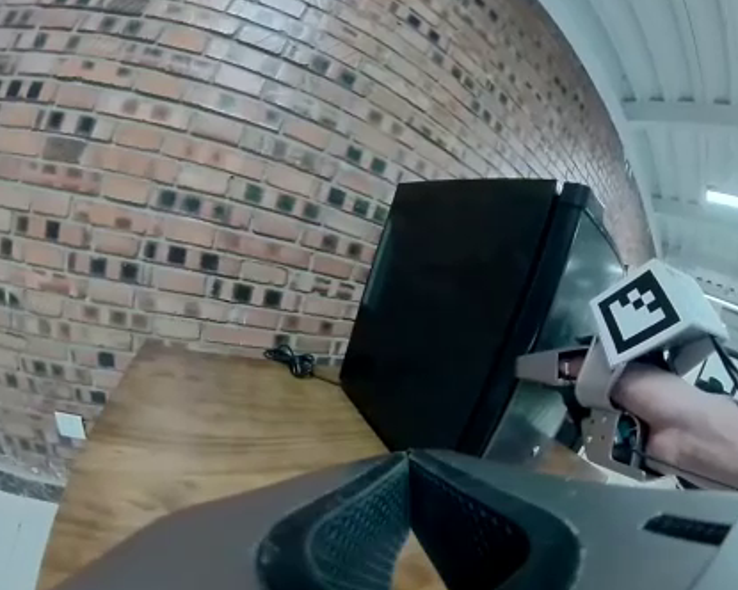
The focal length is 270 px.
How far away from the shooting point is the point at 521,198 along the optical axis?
12.07 inches

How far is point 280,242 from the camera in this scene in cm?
68.2

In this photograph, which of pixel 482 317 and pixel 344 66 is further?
pixel 344 66

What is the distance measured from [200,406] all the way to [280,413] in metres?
0.145

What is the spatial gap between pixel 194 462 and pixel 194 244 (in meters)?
0.485

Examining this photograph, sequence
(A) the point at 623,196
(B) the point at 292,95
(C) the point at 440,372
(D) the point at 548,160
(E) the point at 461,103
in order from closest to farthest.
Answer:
1. (C) the point at 440,372
2. (B) the point at 292,95
3. (E) the point at 461,103
4. (D) the point at 548,160
5. (A) the point at 623,196

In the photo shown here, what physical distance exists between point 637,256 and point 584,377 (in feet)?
11.223

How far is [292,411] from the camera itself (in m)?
0.495

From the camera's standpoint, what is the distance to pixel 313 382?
2.050 feet

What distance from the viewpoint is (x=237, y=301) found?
677 mm

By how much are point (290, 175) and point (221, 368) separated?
485mm

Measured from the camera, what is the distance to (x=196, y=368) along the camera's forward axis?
521mm

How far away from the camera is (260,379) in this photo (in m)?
0.567

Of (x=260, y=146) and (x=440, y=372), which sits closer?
(x=440, y=372)

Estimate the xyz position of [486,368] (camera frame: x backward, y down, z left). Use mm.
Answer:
(-313, 94, -148)

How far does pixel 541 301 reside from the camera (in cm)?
27.3

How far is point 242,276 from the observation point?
0.667m

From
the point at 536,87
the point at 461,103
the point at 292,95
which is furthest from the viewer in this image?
the point at 536,87

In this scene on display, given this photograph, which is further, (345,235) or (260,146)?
(345,235)

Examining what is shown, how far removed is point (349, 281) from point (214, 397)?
1.549 feet

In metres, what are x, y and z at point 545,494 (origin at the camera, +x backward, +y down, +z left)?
(-0.053, 0.055, -0.046)

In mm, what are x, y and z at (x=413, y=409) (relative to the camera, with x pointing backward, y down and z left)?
(-410, 186, -70)

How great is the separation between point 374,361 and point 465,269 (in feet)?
0.856
